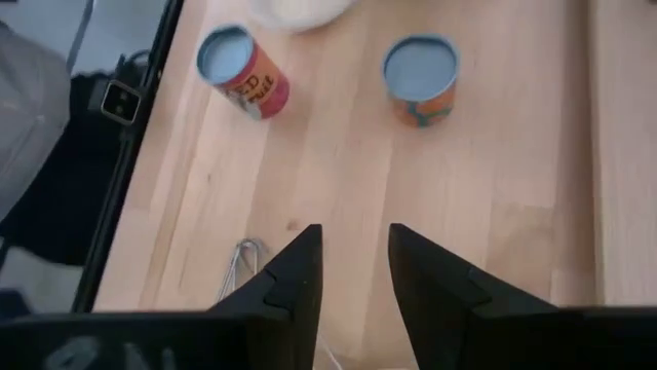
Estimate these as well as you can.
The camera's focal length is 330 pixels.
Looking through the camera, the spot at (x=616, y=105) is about 9.3 in away.
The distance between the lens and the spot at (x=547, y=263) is 10.4 in.
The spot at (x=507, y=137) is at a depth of 11.6 in.
